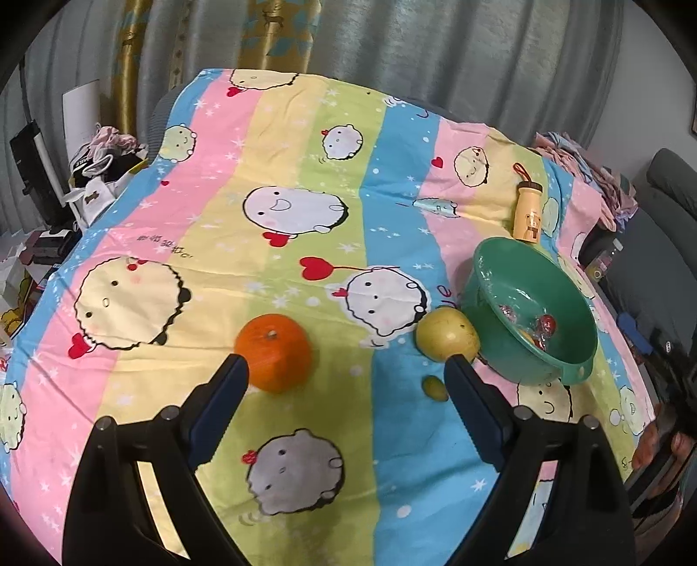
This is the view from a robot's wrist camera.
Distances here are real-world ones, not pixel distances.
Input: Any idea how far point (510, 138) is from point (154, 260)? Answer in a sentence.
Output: Point (510, 138) and point (154, 260) sit about 50.6 inches from each other.
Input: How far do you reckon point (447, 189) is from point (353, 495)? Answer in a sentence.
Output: The distance of point (447, 189) from point (353, 495) is about 21.3 inches.
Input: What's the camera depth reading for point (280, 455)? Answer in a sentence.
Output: The image puts point (280, 455) at a depth of 6.6 inches.
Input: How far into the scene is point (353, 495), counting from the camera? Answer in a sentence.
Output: The image puts point (353, 495) at a depth of 5.9 inches.
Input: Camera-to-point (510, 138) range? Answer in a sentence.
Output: The camera depth at point (510, 138) is 34.8 inches.
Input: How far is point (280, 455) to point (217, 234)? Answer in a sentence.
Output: The actual distance between point (280, 455) and point (217, 234) is close to 10.9 inches.
